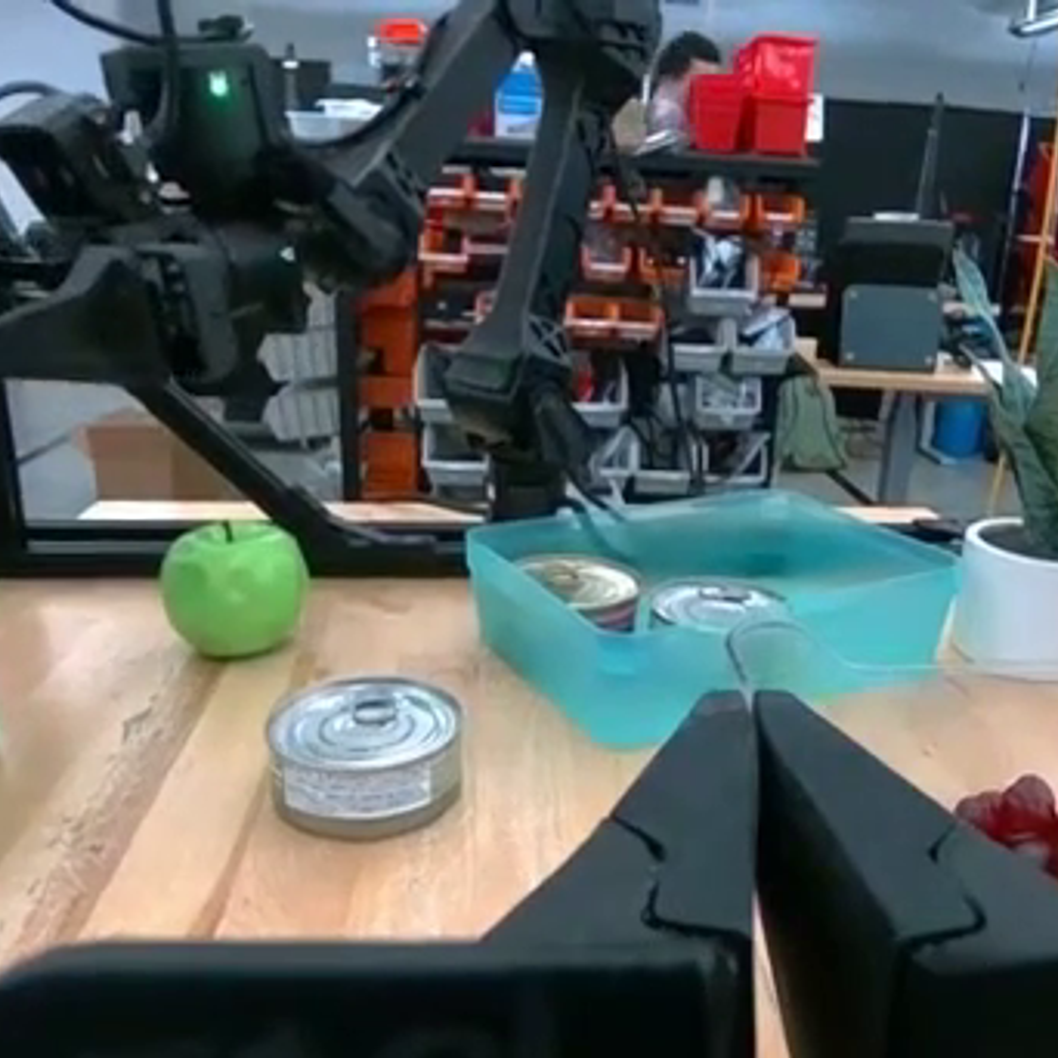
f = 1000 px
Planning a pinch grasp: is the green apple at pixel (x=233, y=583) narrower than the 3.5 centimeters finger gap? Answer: Nope.
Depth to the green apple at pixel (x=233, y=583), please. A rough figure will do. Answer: Around 55 centimeters.
